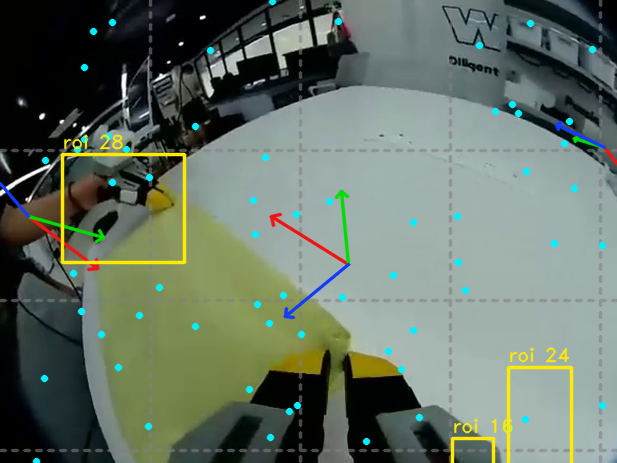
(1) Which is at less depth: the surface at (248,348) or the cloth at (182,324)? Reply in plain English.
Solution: That's the surface at (248,348).
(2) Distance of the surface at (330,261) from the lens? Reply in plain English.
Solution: That's 17.6 centimetres.
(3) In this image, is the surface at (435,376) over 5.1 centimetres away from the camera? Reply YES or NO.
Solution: YES
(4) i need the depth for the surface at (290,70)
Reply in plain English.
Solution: 292.7 centimetres.
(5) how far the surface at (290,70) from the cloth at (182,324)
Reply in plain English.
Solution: Just about 386.3 centimetres.
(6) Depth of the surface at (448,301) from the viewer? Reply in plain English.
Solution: Close to 12.6 centimetres.
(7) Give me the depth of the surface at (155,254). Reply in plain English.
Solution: It's roughly 24.0 centimetres from the lens.
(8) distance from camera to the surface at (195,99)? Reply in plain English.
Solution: Roughly 301.8 centimetres from the viewpoint.
